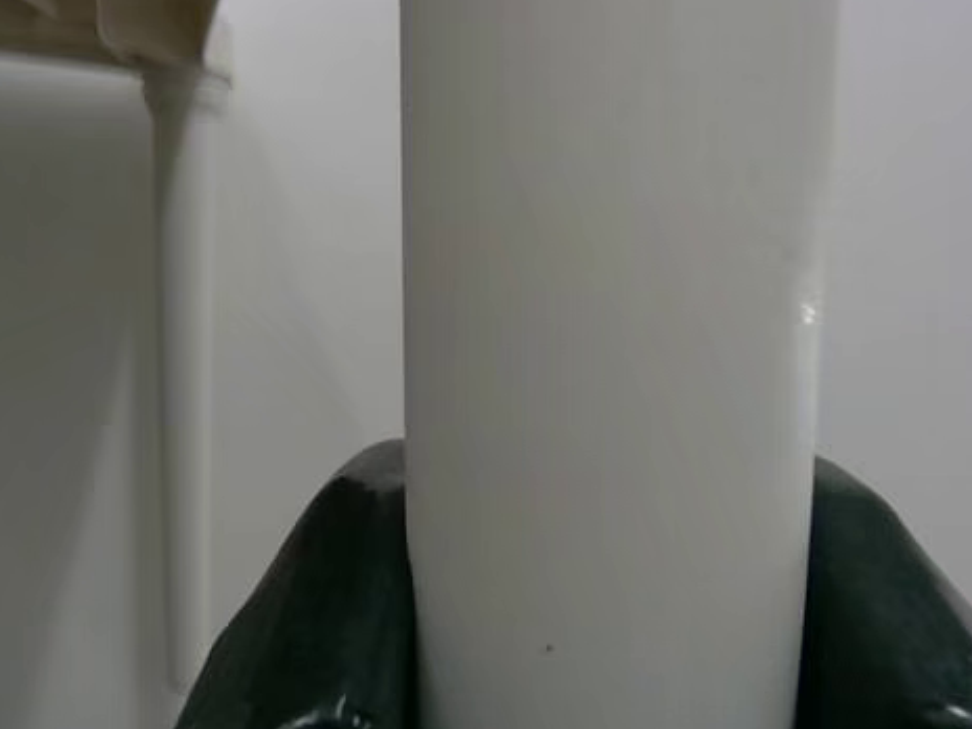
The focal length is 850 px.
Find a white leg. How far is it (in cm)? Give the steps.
Pixel: (619, 47)
Edges: (407, 391), (813, 391)
Apparent size = 813 - 407 = 406 px
True size ≈ 3.1 cm
Distance from the camera = focal length · true size / apparent size = 850 · 3.1 / 406 = 6.5 cm
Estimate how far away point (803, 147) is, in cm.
6.3
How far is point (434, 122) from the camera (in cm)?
6.2
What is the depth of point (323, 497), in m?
0.071
